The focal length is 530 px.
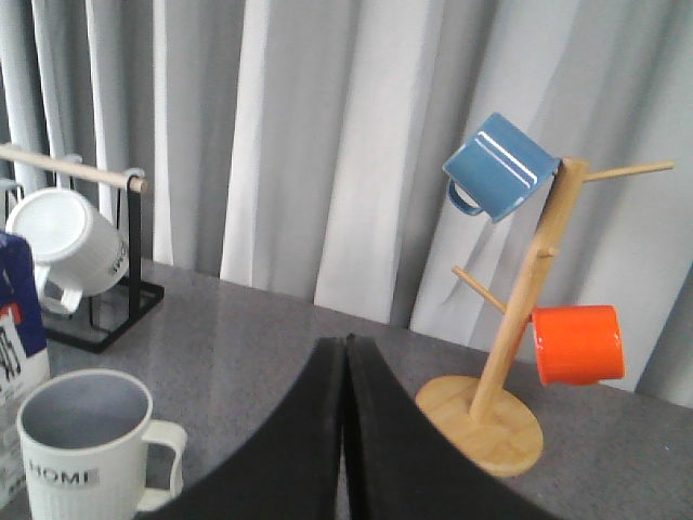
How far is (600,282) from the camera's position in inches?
24.28

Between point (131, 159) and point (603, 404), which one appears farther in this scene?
point (131, 159)

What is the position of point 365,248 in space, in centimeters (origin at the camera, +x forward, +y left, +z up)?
(66.5, -2.8, -0.1)

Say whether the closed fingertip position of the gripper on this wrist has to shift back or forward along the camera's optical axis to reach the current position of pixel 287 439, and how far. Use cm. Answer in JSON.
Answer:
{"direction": "back", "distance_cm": 3.9}

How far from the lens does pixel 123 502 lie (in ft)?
1.223

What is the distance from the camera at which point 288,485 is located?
0.065 m

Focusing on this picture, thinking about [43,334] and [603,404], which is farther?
[603,404]

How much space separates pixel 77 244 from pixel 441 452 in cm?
48.8

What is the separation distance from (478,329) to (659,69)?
1.131 ft

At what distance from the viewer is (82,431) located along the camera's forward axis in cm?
39.7

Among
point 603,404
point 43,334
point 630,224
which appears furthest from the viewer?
point 603,404

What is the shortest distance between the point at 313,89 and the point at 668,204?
1.316ft

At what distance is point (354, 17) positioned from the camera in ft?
1.892

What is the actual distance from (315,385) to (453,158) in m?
0.371

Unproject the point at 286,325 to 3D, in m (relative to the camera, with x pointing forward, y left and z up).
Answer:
(0.658, 0.070, -0.096)

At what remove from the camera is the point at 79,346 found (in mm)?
556

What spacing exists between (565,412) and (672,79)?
363 millimetres

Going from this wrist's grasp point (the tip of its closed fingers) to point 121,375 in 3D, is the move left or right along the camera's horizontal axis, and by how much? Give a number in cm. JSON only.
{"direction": "left", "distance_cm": 16.7}

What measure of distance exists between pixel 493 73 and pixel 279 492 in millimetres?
553

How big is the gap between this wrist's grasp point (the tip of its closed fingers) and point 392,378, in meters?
0.023

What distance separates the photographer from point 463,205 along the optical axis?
0.494m

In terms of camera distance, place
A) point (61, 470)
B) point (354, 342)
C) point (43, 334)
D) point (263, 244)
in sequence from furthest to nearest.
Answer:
1. point (263, 244)
2. point (43, 334)
3. point (61, 470)
4. point (354, 342)

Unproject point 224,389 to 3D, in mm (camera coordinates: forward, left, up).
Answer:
(542, 120, -144)

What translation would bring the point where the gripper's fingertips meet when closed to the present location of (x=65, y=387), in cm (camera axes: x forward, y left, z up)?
(27.0, 20.2, -6.8)

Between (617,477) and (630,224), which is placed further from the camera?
(630,224)

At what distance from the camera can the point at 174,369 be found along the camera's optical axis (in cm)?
55.6

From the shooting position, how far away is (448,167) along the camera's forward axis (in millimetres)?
451
